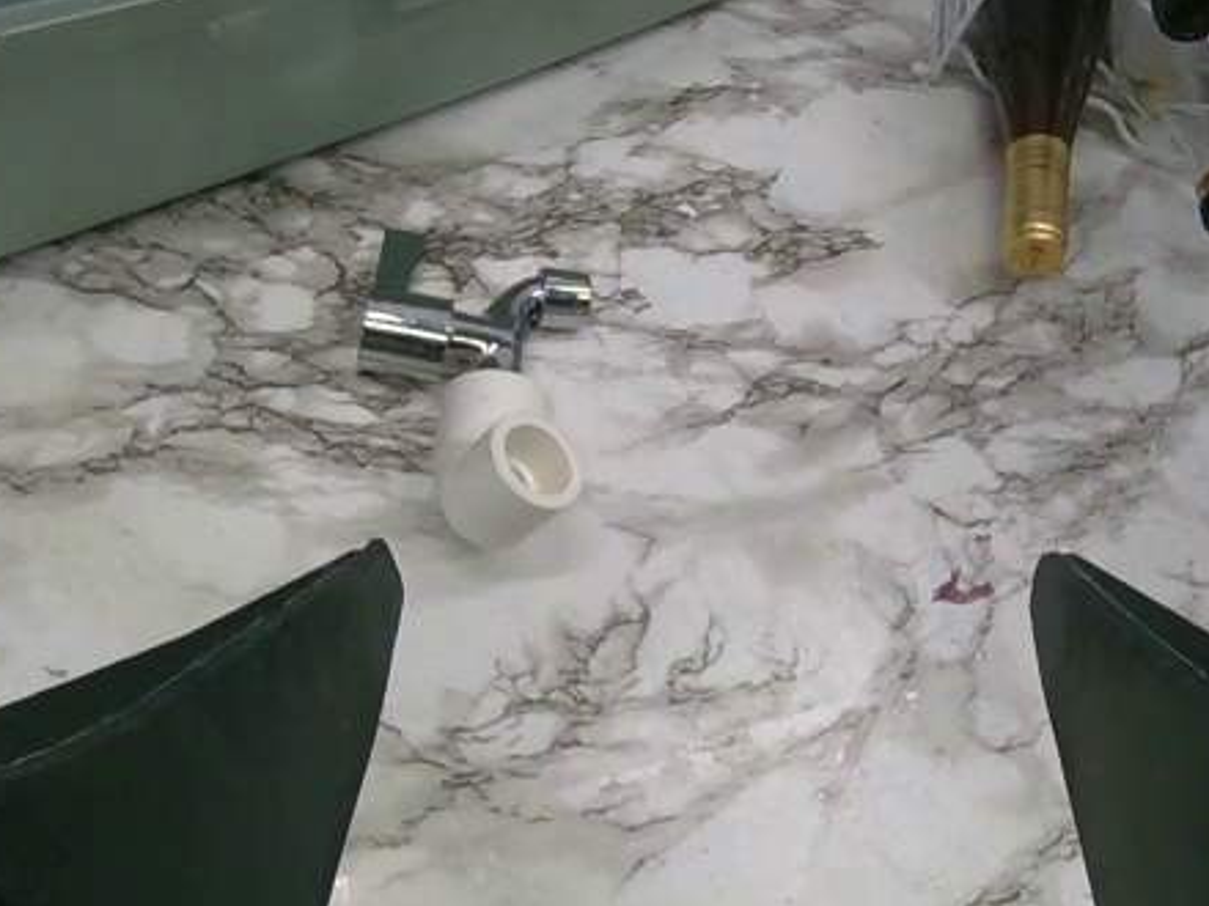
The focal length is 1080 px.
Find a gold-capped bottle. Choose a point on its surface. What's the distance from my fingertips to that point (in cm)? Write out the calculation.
Where the fingertips would meet: pixel (713, 578), depth ≈ 14.9 cm
Gold-capped bottle: pixel (1042, 17), depth ≈ 53.4 cm
Ahead = object depth - fingertip depth = 53.4 - 14.9 = 38.5 cm
Right of the fingertips ≈ 14.6 cm
Down from the fingertips ≈ -23.0 cm
Straight-line distance = √(ahead² + right² + down²) = √(38.5² + 14.6² + (-23.0)²) = 47.2 cm
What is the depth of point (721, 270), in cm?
45.9
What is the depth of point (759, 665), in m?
0.377
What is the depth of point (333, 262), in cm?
39.7
